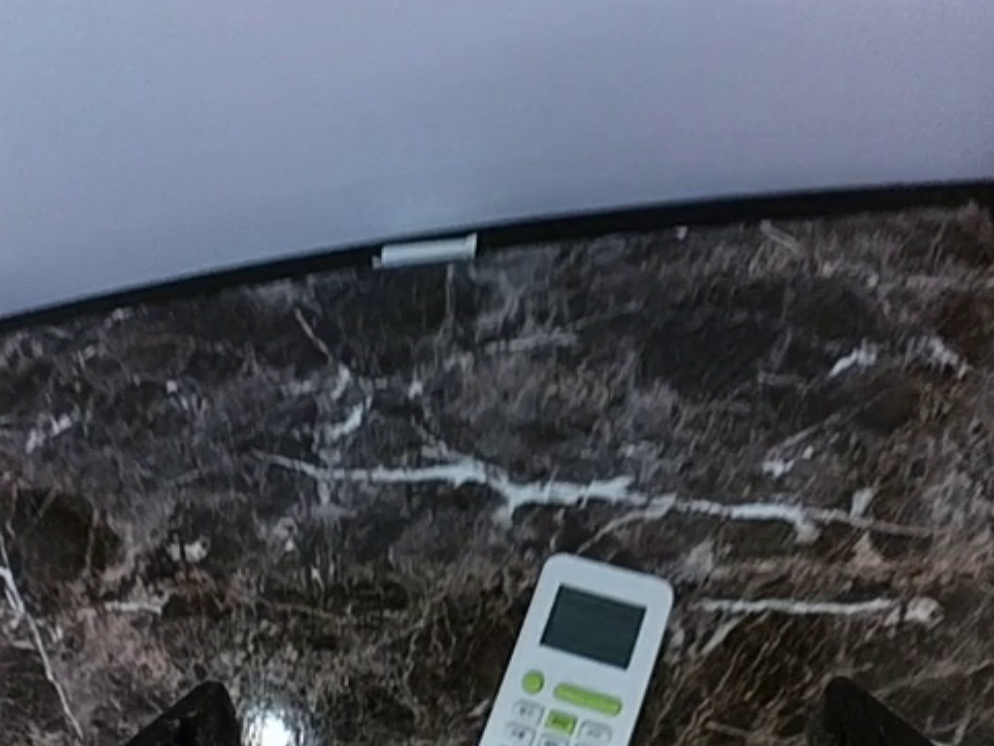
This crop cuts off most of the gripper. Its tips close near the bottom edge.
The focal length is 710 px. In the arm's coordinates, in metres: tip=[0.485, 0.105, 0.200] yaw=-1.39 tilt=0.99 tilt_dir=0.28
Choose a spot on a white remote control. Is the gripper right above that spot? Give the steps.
White remote control: at (555, 738)
Spot straight below the gripper: (601, 741)
Gap right in the picture ≈ -0.018 m
Gap up in the picture ≈ 0.001 m
Picture right, in the arm's axes = (cos(yaw), sin(yaw)) = (cos(-1.39), sin(-1.39)) = (0.180, -0.984)
Picture up, in the arm's axes = (-sin(yaw), cos(yaw)) = (0.984, 0.180)
Move = gap right * picture right + gap up * picture up = -0.018 * (0.180, -0.984) + 0.001 * (0.984, 0.180) = (-0.002, 0.018) m
Goal = tip + move = (0.485, 0.105) + (-0.002, 0.018) = (0.483, 0.123) m
Length of the move = sqrt((-0.002)^2 + 0.018^2) = 0.018 m
Lined up (within 0.02 m)? 0.018 < 0.02, so yes
